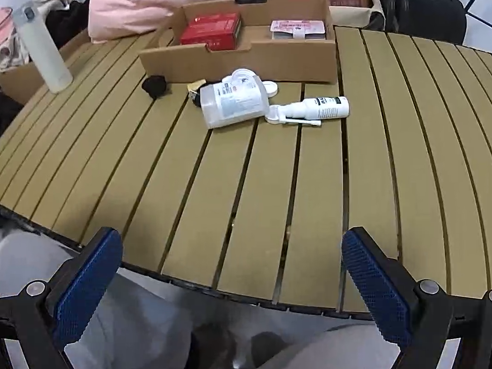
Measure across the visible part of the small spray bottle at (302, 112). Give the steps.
Physical span ≈ 10.9 cm
Endpoints: (265, 117), (349, 108)
Span in the image = sqrt((349 - 265)^2 + (117 - 108)^2) = 84 px
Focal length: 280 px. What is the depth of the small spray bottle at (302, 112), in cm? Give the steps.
Distance = focal length * physical span / span in the image = 280 * 10.9 / 84 = 36.3 cm
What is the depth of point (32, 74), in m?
0.753
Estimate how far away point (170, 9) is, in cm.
58.1
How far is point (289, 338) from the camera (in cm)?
55.8
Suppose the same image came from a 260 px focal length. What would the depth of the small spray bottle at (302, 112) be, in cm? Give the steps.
Distance = focal length * physical span / span in the image = 260 * 10.9 / 84 = 33.7 cm
